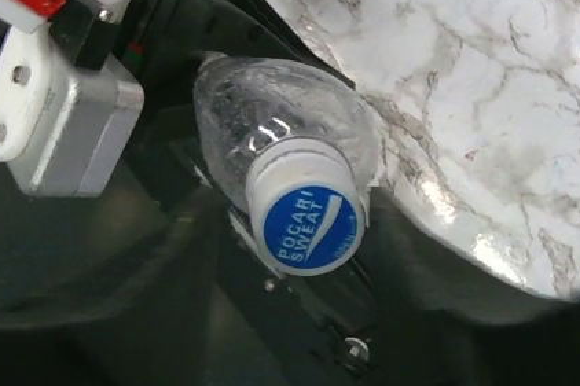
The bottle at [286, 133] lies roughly 2.2 cm from the fingertips.
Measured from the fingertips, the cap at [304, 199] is 1.3 cm away.
